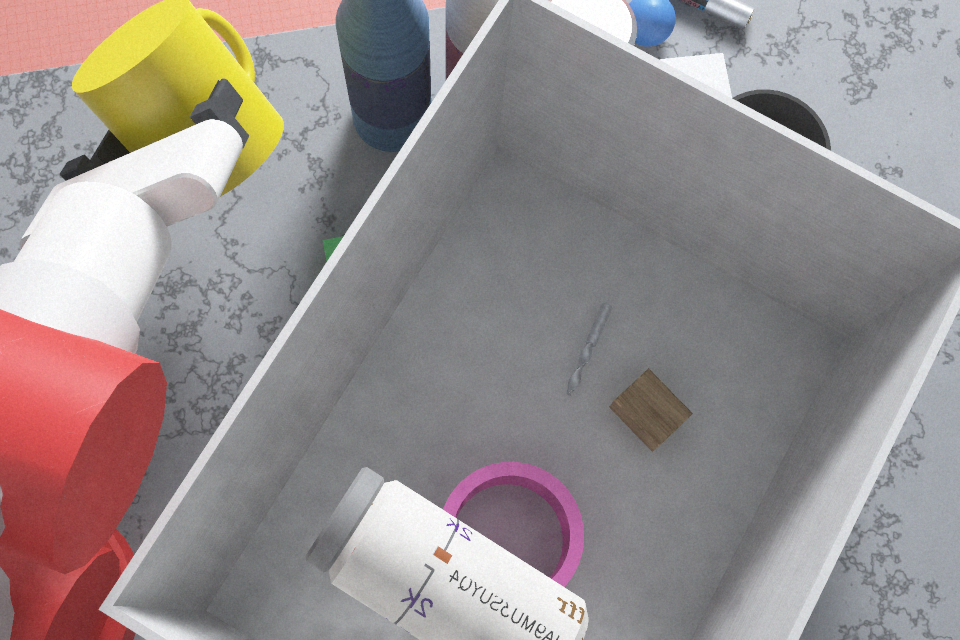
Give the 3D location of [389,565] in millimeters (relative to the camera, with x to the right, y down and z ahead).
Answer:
(-48, 129, 590)

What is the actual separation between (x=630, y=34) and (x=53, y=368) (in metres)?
0.43

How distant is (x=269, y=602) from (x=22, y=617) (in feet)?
0.59

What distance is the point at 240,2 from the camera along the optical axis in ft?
6.25

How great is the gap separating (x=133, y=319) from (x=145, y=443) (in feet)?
0.20

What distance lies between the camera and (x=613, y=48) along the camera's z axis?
2.070 ft

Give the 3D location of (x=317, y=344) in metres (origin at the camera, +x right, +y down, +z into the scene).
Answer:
(-0.093, 0.014, 0.644)

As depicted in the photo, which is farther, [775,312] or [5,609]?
[775,312]

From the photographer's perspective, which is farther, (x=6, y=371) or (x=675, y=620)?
(x=675, y=620)

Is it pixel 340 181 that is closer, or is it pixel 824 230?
pixel 824 230

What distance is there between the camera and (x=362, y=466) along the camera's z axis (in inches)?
30.63

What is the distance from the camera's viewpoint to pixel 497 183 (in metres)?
0.84

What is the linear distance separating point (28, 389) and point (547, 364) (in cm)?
40.4

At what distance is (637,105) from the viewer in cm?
67.3

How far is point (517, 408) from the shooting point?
31.18 inches

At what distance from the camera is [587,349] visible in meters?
0.80

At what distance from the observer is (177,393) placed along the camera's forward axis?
791 millimetres
